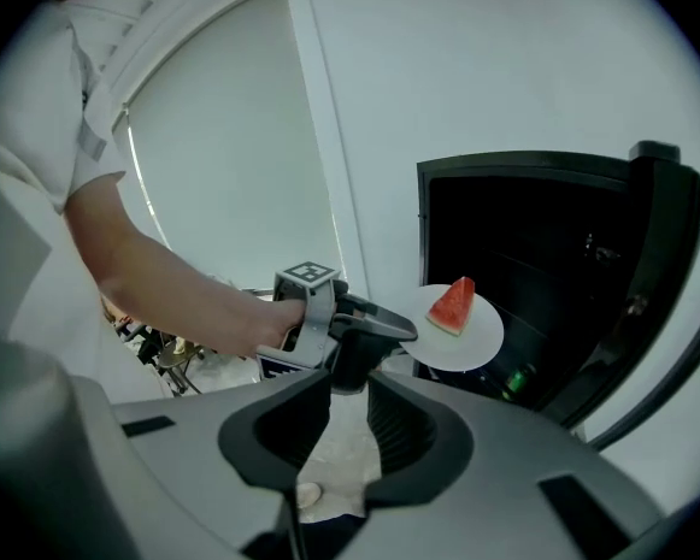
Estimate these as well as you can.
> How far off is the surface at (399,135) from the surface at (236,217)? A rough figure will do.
95 centimetres
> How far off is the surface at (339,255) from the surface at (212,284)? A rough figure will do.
84 centimetres
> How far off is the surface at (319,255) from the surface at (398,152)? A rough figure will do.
64 centimetres
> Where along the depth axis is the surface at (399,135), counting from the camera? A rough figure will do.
60 centimetres
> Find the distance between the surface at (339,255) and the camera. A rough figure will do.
99 centimetres
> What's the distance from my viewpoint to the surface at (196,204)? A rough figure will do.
93 centimetres
